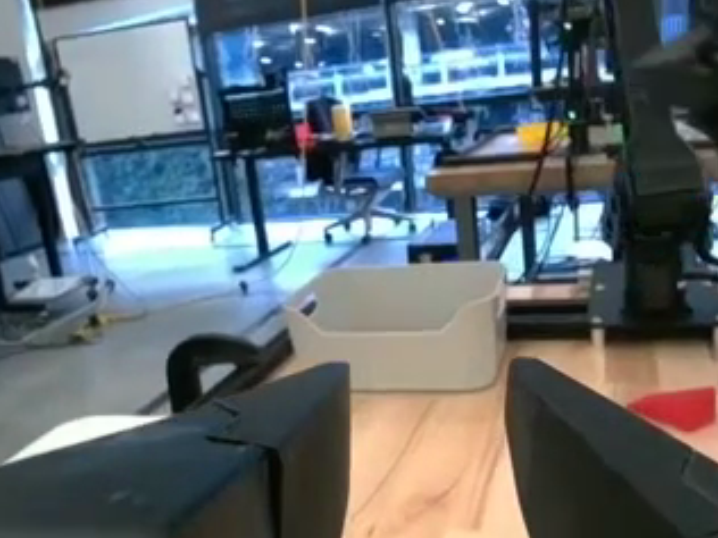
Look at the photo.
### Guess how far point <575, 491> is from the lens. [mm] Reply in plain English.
Point <575, 491> has a depth from the camera of 79 millimeters.

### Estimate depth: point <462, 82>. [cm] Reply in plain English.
Point <462, 82> lies at roughly 434.6 centimeters from the camera.

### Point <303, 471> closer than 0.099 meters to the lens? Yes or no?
Yes

